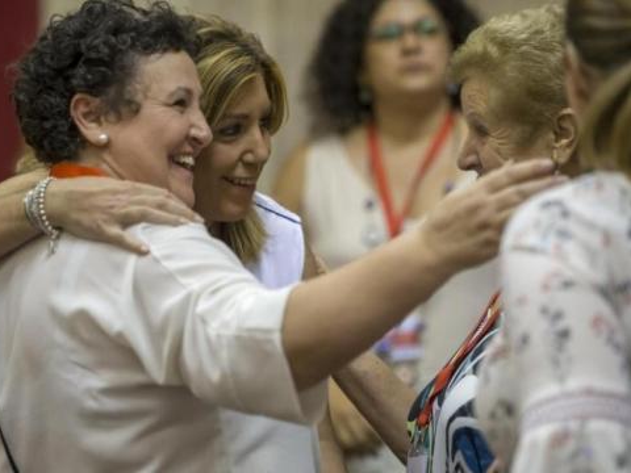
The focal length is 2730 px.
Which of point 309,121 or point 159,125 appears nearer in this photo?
point 159,125

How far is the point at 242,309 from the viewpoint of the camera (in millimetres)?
3520

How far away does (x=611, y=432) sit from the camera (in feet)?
9.64

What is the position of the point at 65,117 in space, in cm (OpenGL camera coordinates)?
(-38, 18, -415)

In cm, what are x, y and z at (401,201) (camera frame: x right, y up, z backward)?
(27, 11, -855)

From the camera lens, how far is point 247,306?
11.5 feet

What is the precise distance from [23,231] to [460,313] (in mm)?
4129

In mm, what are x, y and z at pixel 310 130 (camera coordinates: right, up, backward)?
(-15, 352, -9073)

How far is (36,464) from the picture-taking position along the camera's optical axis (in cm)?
414

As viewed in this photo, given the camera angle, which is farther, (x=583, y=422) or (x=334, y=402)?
(x=334, y=402)

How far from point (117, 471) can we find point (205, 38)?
1.02 meters

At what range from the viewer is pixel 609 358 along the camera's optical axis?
2.96 m

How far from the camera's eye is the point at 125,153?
4.09 metres

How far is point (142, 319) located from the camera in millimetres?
3723

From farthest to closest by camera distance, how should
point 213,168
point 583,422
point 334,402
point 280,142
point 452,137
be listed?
point 280,142
point 452,137
point 334,402
point 213,168
point 583,422

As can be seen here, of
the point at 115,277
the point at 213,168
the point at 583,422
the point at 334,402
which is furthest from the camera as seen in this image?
the point at 334,402

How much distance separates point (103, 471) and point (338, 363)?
2.05 feet

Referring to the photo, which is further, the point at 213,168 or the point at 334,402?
the point at 334,402

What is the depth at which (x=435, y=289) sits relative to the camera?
345 cm

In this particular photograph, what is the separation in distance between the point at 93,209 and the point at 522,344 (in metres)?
1.04

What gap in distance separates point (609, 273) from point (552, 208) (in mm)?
112

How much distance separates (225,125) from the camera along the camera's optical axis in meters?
4.82

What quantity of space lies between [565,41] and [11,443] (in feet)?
4.19
